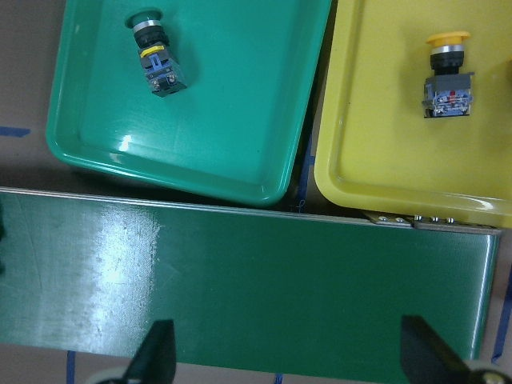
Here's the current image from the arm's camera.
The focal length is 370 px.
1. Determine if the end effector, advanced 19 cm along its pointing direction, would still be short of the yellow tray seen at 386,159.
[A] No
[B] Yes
[B] Yes
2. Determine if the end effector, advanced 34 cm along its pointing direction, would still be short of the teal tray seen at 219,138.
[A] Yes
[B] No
[B] No
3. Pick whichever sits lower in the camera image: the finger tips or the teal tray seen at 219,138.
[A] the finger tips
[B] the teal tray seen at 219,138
[A] the finger tips
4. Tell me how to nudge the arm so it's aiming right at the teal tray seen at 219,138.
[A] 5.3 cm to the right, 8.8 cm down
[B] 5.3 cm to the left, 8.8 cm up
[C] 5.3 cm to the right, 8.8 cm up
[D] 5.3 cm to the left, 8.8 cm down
[B] 5.3 cm to the left, 8.8 cm up
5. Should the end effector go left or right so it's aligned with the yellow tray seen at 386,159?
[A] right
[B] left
[A] right
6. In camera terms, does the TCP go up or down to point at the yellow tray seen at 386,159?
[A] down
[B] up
[B] up
